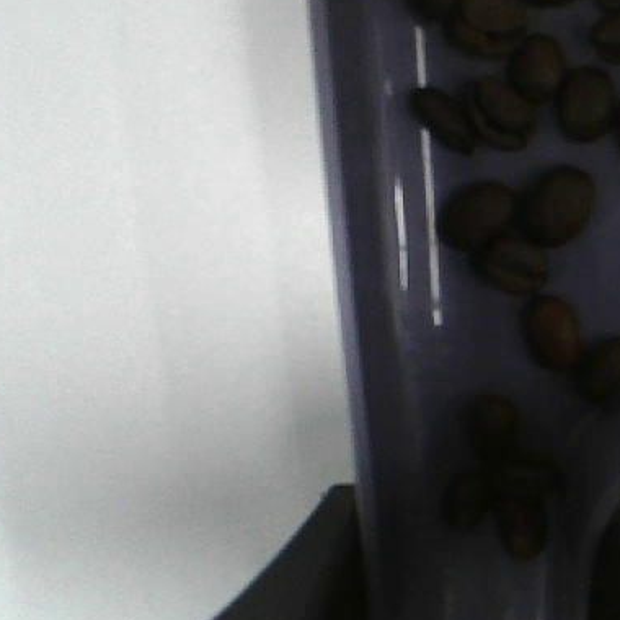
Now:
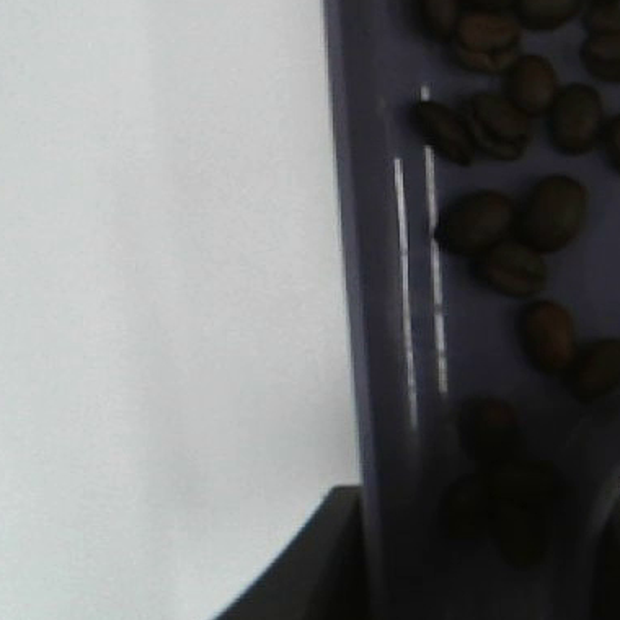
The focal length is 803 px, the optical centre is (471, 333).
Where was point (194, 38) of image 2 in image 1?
out of view
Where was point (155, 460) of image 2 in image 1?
[48, 445]
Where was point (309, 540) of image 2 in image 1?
on the gripper
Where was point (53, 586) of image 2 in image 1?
out of view
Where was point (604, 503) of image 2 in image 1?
on the gripper
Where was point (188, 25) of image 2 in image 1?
out of view
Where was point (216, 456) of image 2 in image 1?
[138, 438]
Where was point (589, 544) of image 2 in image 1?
on the gripper
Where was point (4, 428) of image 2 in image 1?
out of view
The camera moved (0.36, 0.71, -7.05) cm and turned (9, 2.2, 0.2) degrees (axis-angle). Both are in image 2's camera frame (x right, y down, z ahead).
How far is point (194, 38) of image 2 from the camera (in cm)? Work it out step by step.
In image 1: out of view, so can't triangulate
Estimated depth ≈ 18.4 cm
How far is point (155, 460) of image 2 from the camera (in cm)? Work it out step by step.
In image 1: (48, 445)
Lens distortion: small
Without the rotation = (48, 445) rotated by (-9, -2.2, -0.2) degrees = (-8, 583)
Disparity in x = -8 - 155 = -163 px
Pixels from centre = -8 - 471 = -479 px
Depth = (focal length · move right - pixels from centre · move ahead) / disparity = (803 · 0.36 - (-479) · (-7.05)) / (-163) = (289.08 - 3376.95) / (-163) = -3087.87 / (-163) = 18.9 cm
